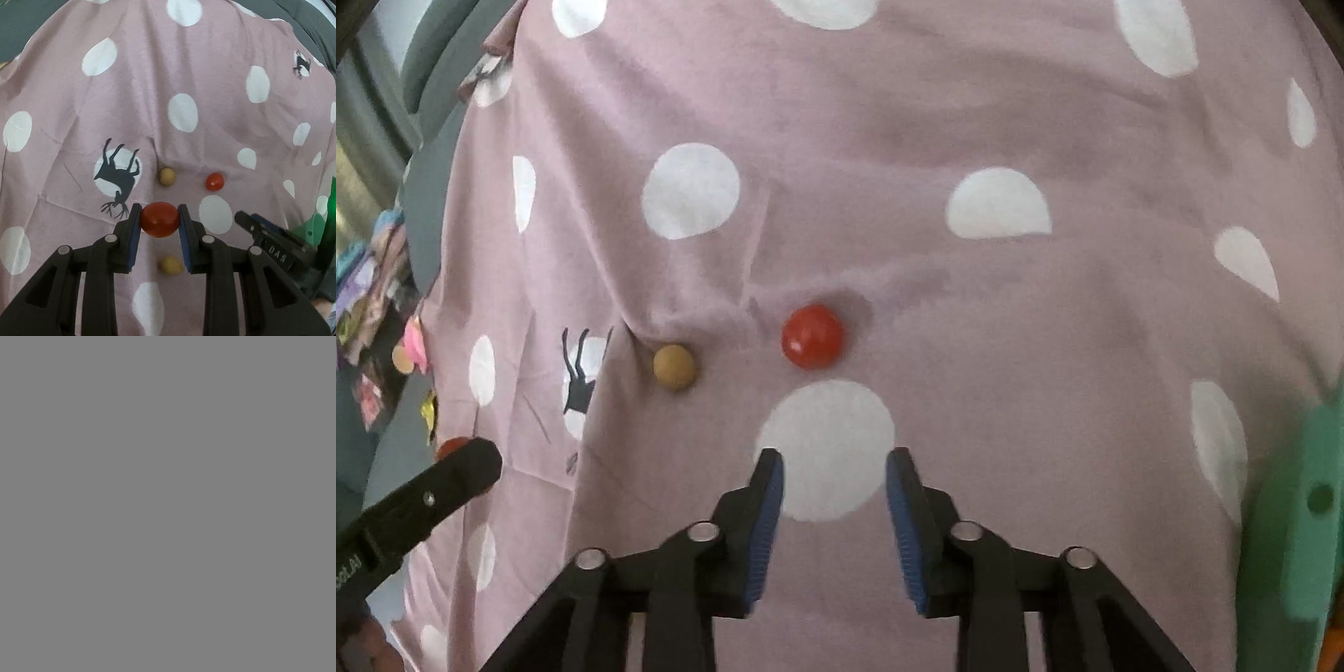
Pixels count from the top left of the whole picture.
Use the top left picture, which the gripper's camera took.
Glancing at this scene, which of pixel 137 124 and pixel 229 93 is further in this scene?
pixel 229 93

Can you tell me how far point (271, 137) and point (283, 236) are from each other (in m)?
0.230

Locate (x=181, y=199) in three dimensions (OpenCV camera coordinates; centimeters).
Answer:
(2.0, 4.8, 23.6)

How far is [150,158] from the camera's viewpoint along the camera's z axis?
214 mm

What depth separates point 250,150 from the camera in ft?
1.099

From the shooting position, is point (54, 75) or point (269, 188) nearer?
point (54, 75)

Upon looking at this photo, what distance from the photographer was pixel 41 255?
11.8cm

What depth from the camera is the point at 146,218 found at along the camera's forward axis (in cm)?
10.3

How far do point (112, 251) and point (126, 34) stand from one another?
27.1cm

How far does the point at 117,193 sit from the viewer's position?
199 millimetres

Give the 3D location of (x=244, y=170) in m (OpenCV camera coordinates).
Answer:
(0.149, 0.005, 0.286)

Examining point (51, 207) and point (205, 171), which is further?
point (205, 171)

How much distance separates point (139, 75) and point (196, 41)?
4.54 inches

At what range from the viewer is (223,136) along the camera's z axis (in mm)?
308

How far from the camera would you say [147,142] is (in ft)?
0.739

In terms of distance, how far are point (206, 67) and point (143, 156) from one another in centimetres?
18.4

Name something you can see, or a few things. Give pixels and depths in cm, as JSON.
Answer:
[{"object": "tan ball", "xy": [168, 176], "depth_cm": 22.9}, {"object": "small red fruit", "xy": [215, 181], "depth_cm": 25.4}, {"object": "large red fruit", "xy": [160, 219], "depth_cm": 10.1}]

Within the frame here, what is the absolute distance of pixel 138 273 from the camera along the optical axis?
0.445ft
